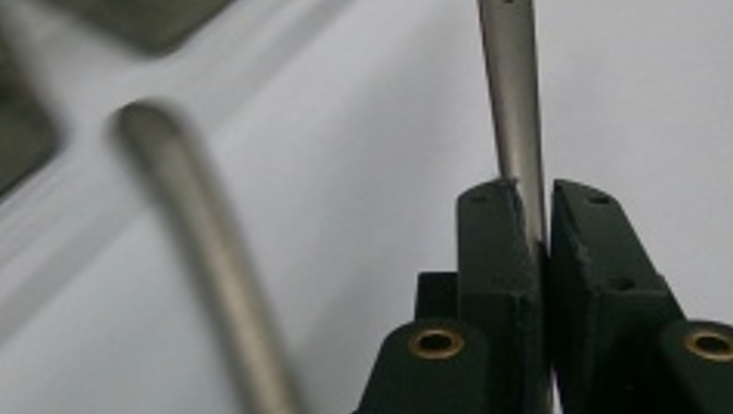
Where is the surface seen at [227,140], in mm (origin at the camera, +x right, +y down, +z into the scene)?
(-39, -19, 201)

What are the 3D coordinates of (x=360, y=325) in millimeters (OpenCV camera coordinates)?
(-1, 29, 169)

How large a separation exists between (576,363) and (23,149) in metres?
0.16

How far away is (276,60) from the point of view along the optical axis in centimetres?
21.8

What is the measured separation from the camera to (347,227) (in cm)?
18.4

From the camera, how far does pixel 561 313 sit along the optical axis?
0.09 metres

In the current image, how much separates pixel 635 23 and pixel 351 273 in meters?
0.14

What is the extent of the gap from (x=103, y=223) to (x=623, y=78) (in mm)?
161

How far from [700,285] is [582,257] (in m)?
0.11

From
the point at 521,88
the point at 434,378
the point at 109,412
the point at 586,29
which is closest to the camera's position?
the point at 434,378

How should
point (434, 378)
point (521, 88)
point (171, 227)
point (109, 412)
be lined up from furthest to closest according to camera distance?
point (171, 227), point (109, 412), point (521, 88), point (434, 378)

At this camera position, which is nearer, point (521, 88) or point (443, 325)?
point (443, 325)

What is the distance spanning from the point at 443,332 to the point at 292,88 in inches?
5.92

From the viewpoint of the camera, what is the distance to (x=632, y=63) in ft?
0.71

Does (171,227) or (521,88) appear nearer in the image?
(521,88)

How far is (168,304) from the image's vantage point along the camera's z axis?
0.17m

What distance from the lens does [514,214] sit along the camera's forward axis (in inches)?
3.69

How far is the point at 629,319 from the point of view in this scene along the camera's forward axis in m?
0.07

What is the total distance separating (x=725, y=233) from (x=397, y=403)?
6.08 inches

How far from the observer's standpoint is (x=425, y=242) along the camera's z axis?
181mm

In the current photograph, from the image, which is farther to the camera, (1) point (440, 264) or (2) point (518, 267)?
(1) point (440, 264)

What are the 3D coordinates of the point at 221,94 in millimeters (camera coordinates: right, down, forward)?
(-42, -34, 210)

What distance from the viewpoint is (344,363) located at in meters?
0.16
